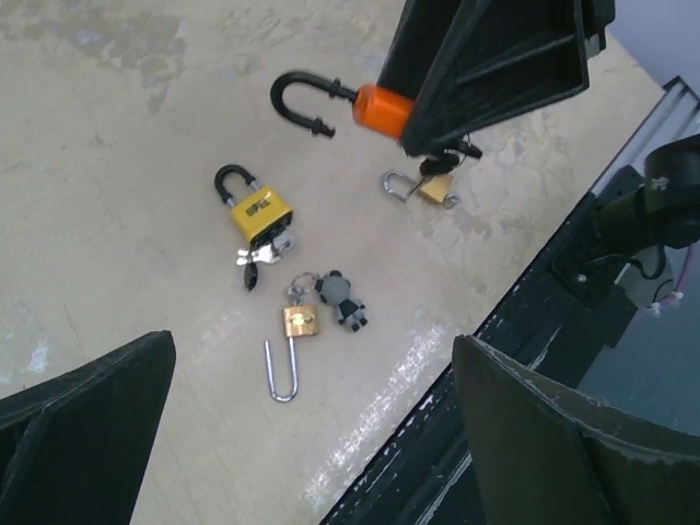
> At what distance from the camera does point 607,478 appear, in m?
~0.066 metres
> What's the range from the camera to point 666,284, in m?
~0.544 metres
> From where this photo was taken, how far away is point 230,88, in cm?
~46.3 centimetres
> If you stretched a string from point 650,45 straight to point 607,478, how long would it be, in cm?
~79.0 centimetres
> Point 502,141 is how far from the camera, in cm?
~55.2 centimetres
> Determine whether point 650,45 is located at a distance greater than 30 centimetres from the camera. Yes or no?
yes
